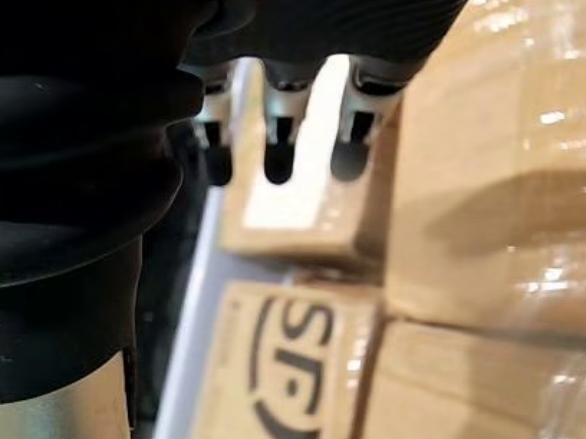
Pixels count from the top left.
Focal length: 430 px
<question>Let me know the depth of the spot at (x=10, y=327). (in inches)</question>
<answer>2.2in</answer>
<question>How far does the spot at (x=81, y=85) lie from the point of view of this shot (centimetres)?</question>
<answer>4.7cm</answer>
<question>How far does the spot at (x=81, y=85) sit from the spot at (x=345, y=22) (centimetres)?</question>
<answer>5.7cm</answer>
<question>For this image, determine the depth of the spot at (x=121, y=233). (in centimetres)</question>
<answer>5.8cm</answer>
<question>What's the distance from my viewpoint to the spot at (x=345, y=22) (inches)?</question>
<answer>3.4in</answer>
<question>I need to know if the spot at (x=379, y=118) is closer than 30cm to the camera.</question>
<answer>yep</answer>
